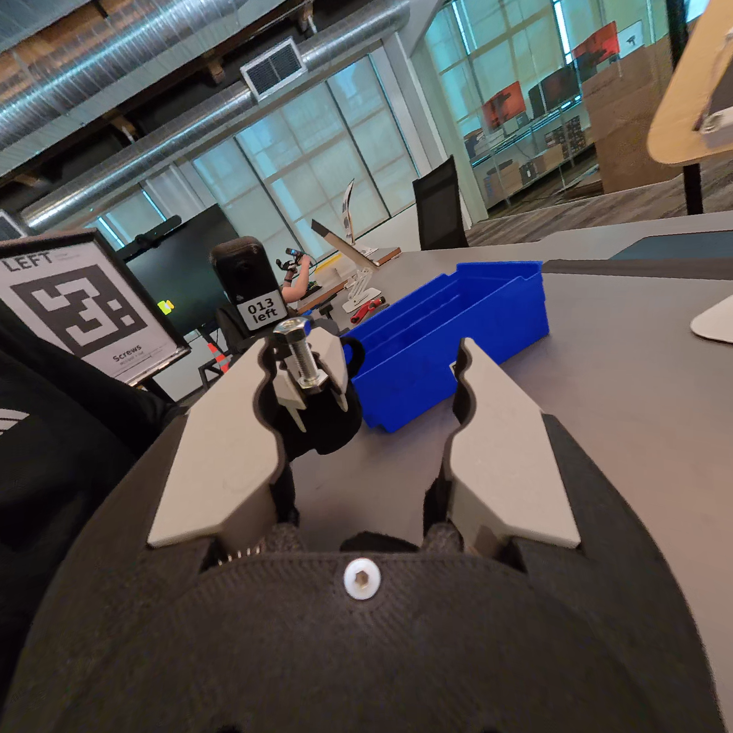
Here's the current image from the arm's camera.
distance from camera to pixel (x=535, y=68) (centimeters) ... 437.8
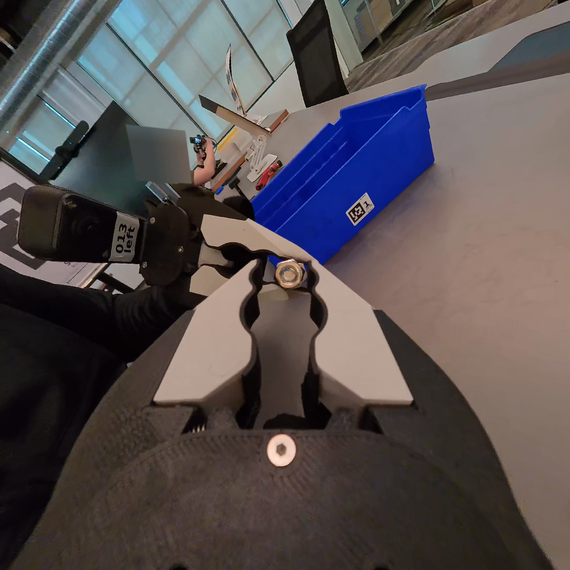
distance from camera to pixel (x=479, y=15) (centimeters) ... 219.5
